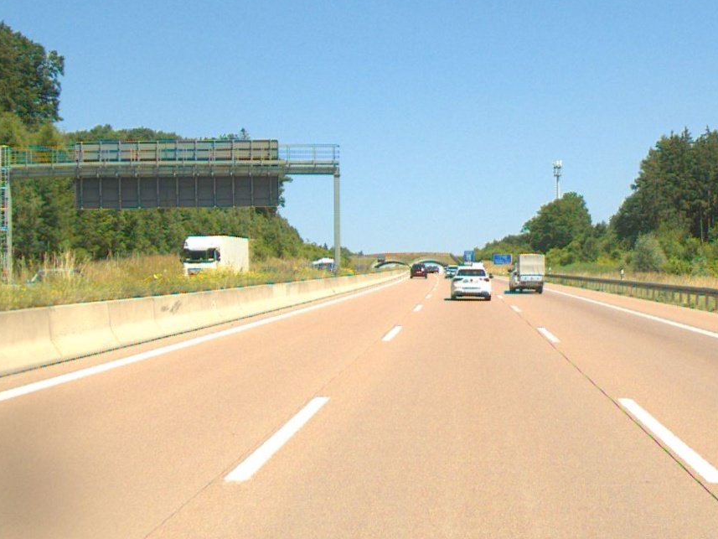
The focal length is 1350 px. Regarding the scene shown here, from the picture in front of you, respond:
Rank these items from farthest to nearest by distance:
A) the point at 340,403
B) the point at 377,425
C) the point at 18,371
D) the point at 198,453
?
1. the point at 18,371
2. the point at 340,403
3. the point at 377,425
4. the point at 198,453

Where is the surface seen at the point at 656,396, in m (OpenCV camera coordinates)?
(3.49, 1.43, 15.68)

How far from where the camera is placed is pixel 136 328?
26.7 metres

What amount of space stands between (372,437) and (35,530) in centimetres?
450

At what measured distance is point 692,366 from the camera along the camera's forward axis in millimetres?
20424

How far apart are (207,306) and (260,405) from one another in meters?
19.3

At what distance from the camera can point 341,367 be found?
20.2 metres

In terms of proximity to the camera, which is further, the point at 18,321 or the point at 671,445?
the point at 18,321

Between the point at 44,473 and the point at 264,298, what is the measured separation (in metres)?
33.5

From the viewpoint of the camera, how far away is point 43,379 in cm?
1855

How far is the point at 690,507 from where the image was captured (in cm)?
857

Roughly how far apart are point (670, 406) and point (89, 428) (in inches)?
240

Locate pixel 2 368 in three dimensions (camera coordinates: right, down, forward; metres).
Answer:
(-4.73, 1.26, 18.72)

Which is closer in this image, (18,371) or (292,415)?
(292,415)

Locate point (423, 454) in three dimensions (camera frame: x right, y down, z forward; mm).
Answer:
(522, 1429, 10963)

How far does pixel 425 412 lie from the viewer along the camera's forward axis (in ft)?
46.1

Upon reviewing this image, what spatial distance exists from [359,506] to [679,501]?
82.2 inches

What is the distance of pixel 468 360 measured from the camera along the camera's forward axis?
2145cm

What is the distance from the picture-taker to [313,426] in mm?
12963

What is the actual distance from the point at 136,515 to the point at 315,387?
8446mm

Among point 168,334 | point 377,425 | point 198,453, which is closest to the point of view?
point 198,453

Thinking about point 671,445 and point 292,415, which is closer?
point 671,445

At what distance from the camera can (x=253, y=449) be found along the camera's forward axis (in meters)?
11.4
